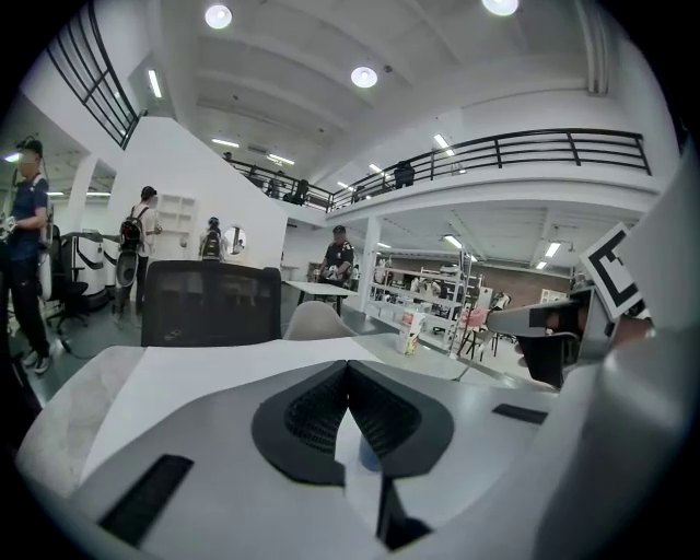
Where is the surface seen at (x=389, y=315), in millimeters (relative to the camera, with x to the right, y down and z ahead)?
(1101, 851, 4093)

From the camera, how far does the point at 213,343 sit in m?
0.414

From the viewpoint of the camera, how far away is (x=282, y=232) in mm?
3358

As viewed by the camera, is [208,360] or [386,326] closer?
[208,360]

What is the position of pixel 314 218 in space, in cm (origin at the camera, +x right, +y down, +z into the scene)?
(-103.1, -205.2, 502.1)

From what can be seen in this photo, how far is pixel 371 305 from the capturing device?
13.181ft

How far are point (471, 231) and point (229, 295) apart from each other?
454.4 cm

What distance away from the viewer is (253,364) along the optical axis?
1.256 ft

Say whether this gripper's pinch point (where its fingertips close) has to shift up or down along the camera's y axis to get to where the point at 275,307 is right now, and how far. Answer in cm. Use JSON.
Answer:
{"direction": "down", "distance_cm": 3.9}

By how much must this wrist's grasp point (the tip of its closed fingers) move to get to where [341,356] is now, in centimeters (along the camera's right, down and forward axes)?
(-2.5, 19.3, 41.4)

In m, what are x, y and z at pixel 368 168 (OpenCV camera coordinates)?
(0.751, -4.008, 5.134)

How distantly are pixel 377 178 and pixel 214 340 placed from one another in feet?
15.281

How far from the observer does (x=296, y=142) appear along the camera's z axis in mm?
4695

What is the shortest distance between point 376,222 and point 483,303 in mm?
4276

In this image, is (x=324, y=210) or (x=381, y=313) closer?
(x=381, y=313)

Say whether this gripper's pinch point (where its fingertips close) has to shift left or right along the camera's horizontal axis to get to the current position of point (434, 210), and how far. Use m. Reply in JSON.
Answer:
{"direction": "right", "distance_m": 1.608}

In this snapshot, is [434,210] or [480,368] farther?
[434,210]

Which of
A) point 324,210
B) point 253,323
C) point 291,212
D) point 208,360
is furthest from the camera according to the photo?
point 324,210

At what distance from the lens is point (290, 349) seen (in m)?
0.510

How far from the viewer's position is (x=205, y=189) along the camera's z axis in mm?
2249

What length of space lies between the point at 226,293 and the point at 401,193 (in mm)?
3362

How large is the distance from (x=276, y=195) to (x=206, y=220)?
2.546 meters

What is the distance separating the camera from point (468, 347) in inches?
103.55

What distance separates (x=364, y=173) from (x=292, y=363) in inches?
257.03

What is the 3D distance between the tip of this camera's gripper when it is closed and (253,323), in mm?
519

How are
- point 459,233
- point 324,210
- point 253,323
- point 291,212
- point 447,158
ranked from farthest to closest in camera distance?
point 324,210 > point 291,212 > point 459,233 > point 447,158 > point 253,323

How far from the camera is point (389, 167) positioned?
3.447 m
